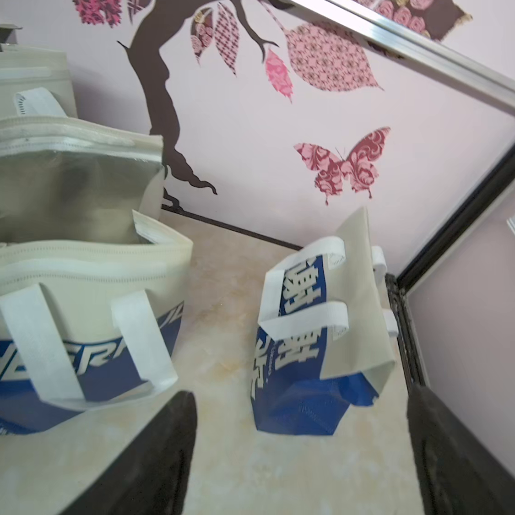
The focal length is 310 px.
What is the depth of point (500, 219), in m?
0.579
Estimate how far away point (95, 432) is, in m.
0.367
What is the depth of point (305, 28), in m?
0.462
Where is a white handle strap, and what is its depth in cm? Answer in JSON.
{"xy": [24, 306], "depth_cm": 24.2}
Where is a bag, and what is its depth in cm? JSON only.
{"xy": [322, 349], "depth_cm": 33.6}
